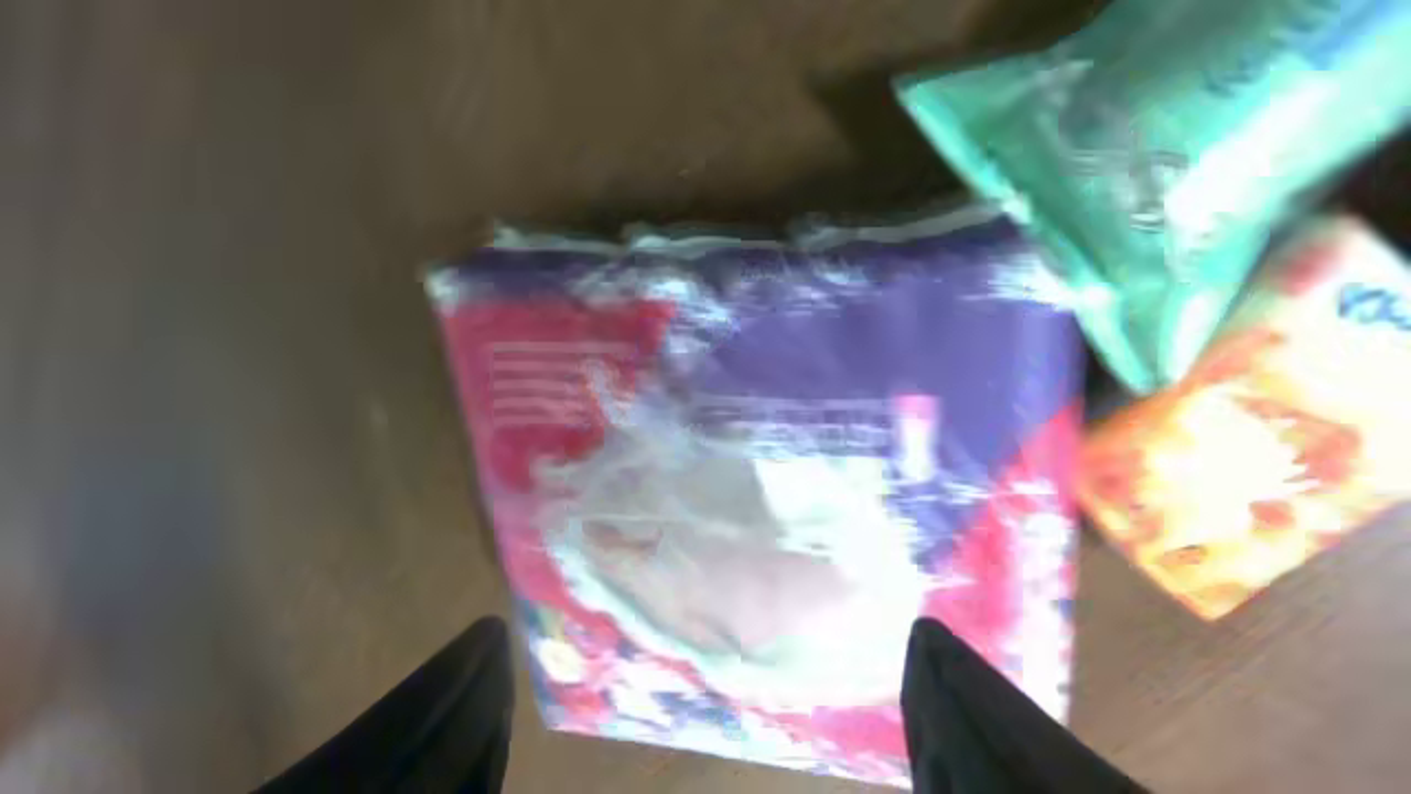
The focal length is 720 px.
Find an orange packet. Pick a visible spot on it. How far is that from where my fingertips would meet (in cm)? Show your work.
Where the fingertips would meet: pixel (697, 658), depth ≈ 9.5 cm
Orange packet: pixel (1235, 462), depth ≈ 13.4 cm
Forward = object depth − fingertip depth = 13.4 − 9.5 = 3.9 cm
Right of the fingertips ≈ 10.1 cm
Down from the fingertips ≈ -2.2 cm
Straight-line distance = √(forward² + right² + down²) = √(3.9² + 10.1² + (-2.2)²) = 11.0 cm
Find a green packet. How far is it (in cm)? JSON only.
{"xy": [1167, 153], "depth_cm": 11.7}
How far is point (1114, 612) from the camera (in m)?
0.187
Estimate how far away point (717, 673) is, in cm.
15.9
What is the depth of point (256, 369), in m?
0.252
